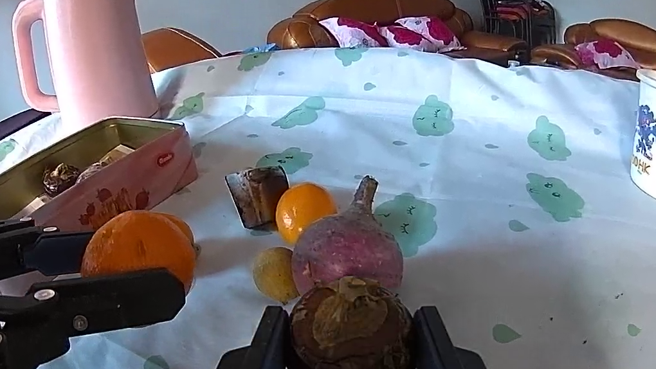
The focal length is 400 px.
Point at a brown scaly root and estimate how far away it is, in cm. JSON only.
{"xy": [352, 347], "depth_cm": 10.0}
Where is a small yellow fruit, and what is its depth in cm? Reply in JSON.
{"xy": [273, 274], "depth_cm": 18.3}
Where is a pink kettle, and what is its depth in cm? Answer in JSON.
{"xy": [92, 48], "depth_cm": 36.5}
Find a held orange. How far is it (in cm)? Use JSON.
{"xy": [138, 249], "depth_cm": 12.5}
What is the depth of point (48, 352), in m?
0.084
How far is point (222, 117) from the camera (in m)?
0.453
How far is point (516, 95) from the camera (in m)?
0.375
